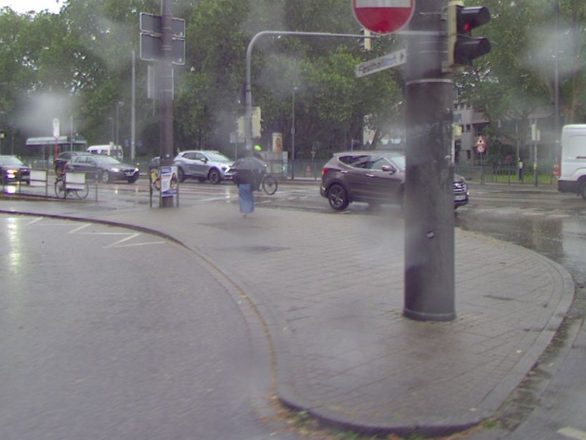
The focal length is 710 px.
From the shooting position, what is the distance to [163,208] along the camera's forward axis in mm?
21170

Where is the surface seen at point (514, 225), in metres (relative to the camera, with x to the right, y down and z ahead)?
(4.77, 0.07, 16.10)

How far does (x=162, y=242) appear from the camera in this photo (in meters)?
13.7

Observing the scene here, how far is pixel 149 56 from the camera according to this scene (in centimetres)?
2190

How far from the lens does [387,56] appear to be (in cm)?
711

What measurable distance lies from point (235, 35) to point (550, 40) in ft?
88.4

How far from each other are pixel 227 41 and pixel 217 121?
311 inches

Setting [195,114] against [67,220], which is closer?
[67,220]

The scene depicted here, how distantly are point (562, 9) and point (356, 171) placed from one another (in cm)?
3405

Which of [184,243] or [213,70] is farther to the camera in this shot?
[213,70]

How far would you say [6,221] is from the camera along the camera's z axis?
19.8 metres

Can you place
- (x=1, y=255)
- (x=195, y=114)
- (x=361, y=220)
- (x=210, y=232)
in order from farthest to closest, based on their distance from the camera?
(x=195, y=114)
(x=361, y=220)
(x=210, y=232)
(x=1, y=255)

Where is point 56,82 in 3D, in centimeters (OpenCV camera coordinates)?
(-2594, -1441, 7496)

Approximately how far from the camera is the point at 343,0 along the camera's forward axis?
666 cm

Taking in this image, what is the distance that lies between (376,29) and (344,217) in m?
11.1

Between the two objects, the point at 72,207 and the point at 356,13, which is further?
the point at 72,207

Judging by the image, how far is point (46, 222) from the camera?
19.1 m

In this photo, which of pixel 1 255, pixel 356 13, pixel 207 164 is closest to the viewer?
pixel 356 13

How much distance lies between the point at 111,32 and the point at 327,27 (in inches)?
2946

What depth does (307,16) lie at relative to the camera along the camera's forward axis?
658 cm

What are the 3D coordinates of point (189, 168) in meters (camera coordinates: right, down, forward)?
(-5.37, -2.56, 36.29)

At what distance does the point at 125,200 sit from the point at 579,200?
584 inches

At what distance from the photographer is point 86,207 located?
73.2ft
